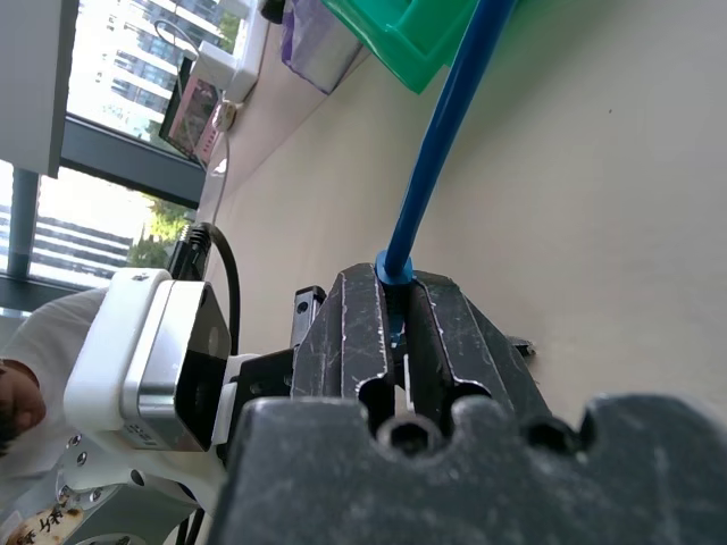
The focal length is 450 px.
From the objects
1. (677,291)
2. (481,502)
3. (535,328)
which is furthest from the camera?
(535,328)

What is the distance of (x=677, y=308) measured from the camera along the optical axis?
0.109 metres

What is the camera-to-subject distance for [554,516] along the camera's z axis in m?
0.039

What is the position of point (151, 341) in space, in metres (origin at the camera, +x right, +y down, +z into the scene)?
(-0.056, 0.018, 0.121)

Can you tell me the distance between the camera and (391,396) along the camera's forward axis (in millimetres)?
63

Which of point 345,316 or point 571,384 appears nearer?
point 345,316

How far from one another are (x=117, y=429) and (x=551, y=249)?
0.458ft

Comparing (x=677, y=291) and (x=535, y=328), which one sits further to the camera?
(x=535, y=328)

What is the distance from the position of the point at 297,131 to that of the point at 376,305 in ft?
1.258

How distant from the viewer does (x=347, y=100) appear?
1.109 ft

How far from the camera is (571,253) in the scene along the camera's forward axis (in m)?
0.140

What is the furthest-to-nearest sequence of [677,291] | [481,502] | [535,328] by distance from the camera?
[535,328] > [677,291] > [481,502]

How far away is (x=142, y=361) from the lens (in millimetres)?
118

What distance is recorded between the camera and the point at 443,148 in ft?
0.259

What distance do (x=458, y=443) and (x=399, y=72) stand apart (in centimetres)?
19.9

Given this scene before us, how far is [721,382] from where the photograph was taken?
0.097m

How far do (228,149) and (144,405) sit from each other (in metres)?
0.664

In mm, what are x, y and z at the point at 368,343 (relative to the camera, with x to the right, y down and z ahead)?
(2, 10, 67)

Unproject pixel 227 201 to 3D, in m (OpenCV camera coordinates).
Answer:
(-0.185, -0.104, 0.643)

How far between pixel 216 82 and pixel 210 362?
1.680ft

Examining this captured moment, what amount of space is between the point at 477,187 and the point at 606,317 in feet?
0.264

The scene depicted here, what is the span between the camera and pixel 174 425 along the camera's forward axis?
0.117 metres

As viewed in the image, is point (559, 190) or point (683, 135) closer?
point (683, 135)
